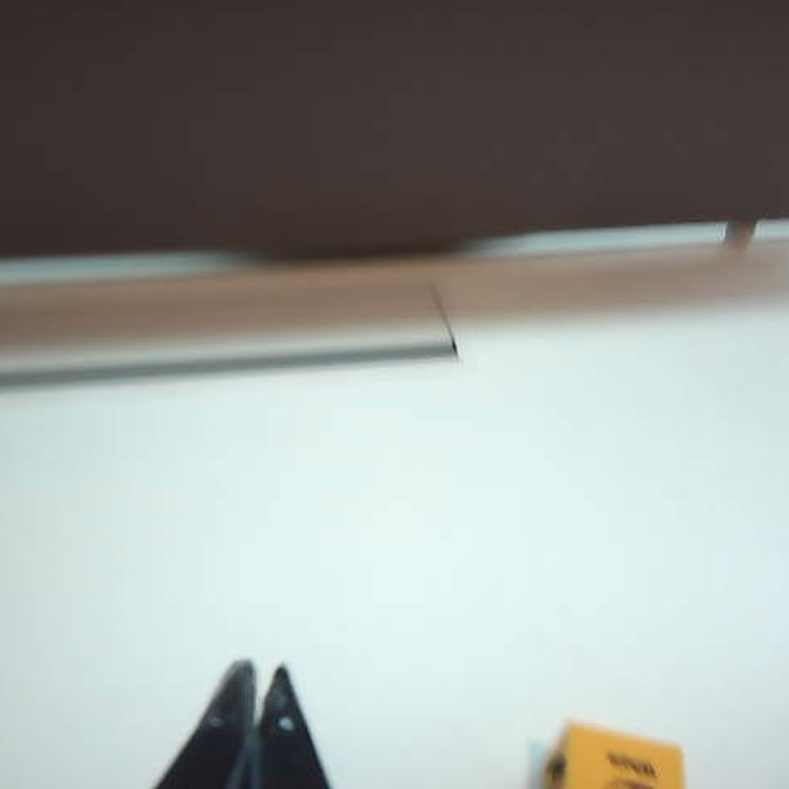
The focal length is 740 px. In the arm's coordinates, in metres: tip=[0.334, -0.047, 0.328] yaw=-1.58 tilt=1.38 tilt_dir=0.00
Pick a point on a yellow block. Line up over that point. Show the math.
Yellow block: pixel (592, 756)
Spot straight below the gripper: below the image
Offset right in the image ≈ 0.124 m
Offset up in the image ≈ 0.105 m
Image right, in the arm's axes = (cos(yaw), sin(yaw)) = (cos(-1.58), sin(-1.58)) = (-0.009, -1.000)
Image up, in the arm's axes = (-sin(yaw), cos(yaw)) = (1.000, -0.009)
Move = offset right · image right + offset up · image up = 0.124 · (-0.009, -1.000) + 0.105 · (1.000, -0.009) = (0.104, -0.125) m
New position = tip + move = (0.334, -0.047) + (0.104, -0.125) = (0.438, -0.172) m
Distance to move = √(0.104² + (-0.125)²) = 0.163 m
Lined up before moving (within 0.02 m)? 0.163 ≥ 0.02, so no
